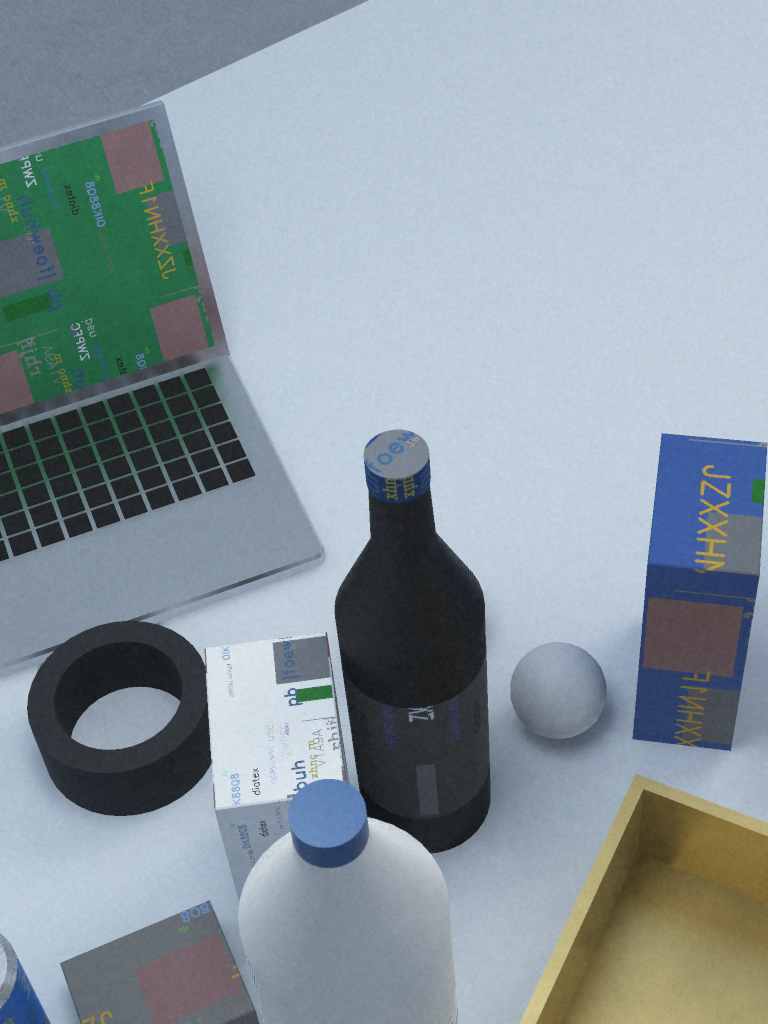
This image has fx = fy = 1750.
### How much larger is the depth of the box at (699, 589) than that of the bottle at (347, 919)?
23.7 centimeters

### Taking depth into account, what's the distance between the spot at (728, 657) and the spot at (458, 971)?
22.6 centimeters

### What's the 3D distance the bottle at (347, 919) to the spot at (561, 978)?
24.0 centimeters

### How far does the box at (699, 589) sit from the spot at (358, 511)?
31.1 centimeters

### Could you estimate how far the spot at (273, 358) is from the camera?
126.7 centimeters

